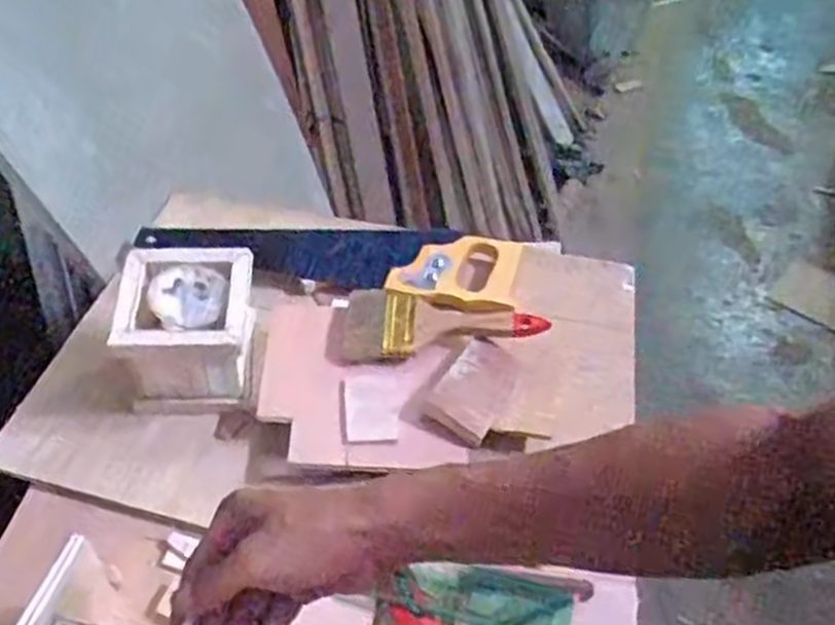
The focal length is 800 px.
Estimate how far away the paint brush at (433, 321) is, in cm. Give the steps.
Opposite edges: (339, 347), (552, 323)
True size parallel to the image plane ≈ 20.6 cm
Size in pixels = √((552 - 339)² + (347 - 323)²) = 214 px
Depth = focal length × true size / size in pixels = 800 × 20.6 / 214 = 77.0 cm
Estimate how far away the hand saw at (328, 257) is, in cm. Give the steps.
Opposite edges: (143, 228), (510, 294)
True size parallel to the image plane ≈ 41.0 cm
Size in pixels = √((510 - 143)² + (294 - 228)²) = 373 px
Depth = focal length × true size / size in pixels = 800 × 41.0 / 373 = 87.9 cm
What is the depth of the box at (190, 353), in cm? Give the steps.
Opposite edges: (180, 247), (180, 409)
True size parallel to the image plane ≈ 15.1 cm
Size in pixels = 409 - 247 = 162 px
Depth = focal length × true size / size in pixels = 800 × 15.1 / 162 = 74.6 cm
